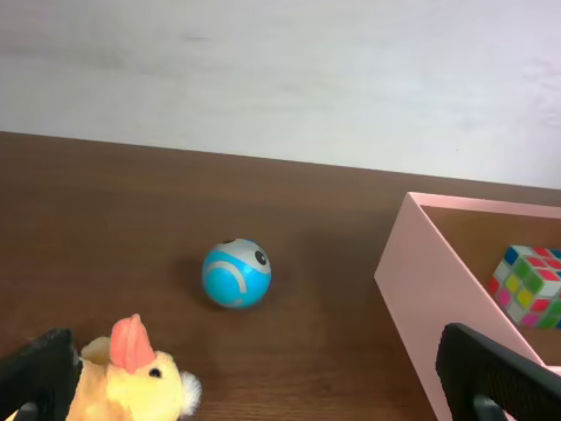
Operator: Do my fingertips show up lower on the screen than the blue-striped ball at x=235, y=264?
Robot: yes
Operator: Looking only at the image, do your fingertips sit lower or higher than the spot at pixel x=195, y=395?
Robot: higher
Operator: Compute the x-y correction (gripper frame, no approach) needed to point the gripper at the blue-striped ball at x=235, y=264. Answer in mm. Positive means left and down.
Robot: +21, +96
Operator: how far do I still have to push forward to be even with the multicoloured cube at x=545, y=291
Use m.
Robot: 0.201
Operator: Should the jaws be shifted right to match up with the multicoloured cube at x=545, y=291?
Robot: yes
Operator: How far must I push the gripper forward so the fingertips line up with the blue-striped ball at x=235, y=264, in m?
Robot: 0.178
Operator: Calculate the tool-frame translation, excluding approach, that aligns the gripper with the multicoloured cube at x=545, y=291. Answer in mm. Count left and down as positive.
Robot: -254, +141
